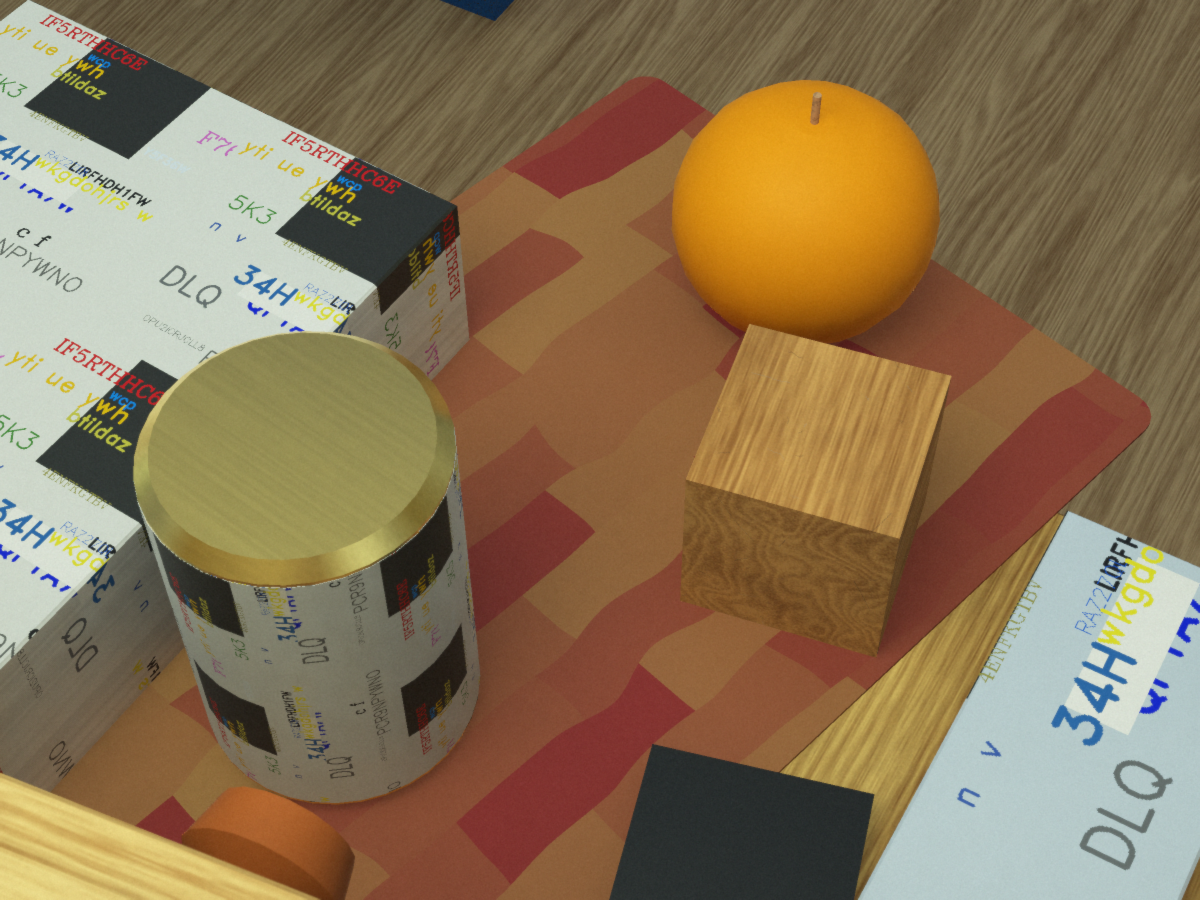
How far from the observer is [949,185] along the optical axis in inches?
64.25

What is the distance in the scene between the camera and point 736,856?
0.494 m

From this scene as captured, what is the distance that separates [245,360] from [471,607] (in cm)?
8.8

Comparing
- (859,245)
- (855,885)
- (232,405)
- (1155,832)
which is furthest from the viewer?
(859,245)

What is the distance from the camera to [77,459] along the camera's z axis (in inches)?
19.96

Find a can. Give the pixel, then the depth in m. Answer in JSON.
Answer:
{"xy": [316, 561], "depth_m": 0.428}

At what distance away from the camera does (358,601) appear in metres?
0.439

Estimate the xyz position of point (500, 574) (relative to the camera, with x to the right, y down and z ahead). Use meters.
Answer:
(-0.028, 0.035, 0.557)

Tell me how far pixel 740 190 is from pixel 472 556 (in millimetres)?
130

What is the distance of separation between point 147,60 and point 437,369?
0.131 metres

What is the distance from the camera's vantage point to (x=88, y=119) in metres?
0.586

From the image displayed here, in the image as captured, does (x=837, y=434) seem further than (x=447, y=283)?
No

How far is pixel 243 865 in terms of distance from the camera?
29.7cm

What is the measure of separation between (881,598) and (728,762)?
5.9cm

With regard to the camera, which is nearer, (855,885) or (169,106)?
(855,885)

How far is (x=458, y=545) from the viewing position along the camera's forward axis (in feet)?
1.532

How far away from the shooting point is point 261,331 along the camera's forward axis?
534mm

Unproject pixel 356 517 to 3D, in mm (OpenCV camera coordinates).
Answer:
(-54, 15, 434)
